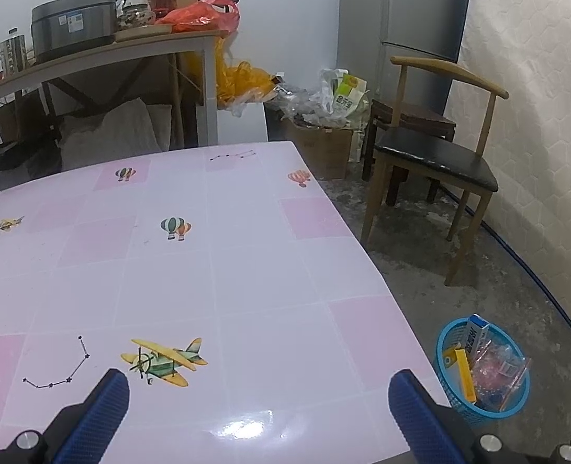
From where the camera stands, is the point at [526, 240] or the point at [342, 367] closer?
the point at [342, 367]
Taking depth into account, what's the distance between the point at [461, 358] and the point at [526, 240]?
36.8 inches
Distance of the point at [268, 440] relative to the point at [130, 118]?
55.3 inches
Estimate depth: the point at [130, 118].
48.6 inches
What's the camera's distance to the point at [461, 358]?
22.7 inches
